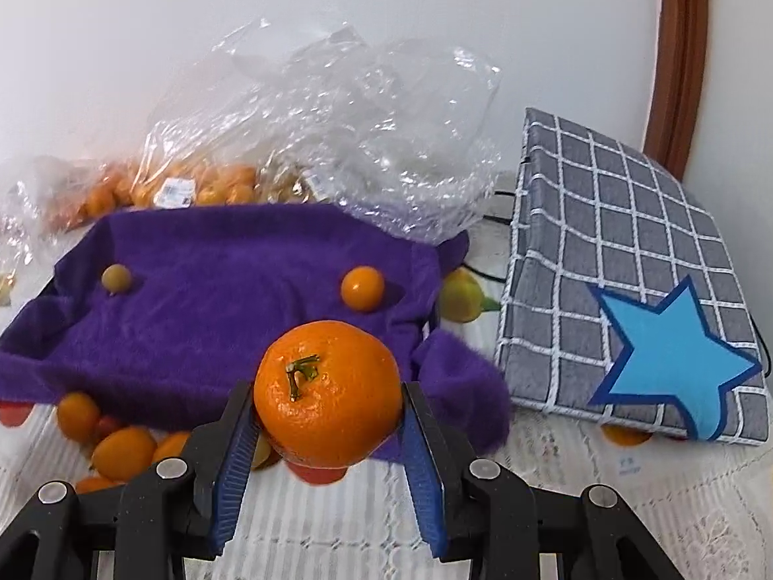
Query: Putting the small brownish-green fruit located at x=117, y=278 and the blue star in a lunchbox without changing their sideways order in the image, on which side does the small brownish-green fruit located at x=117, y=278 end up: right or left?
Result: left
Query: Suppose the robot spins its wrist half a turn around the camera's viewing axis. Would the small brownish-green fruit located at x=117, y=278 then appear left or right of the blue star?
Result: right
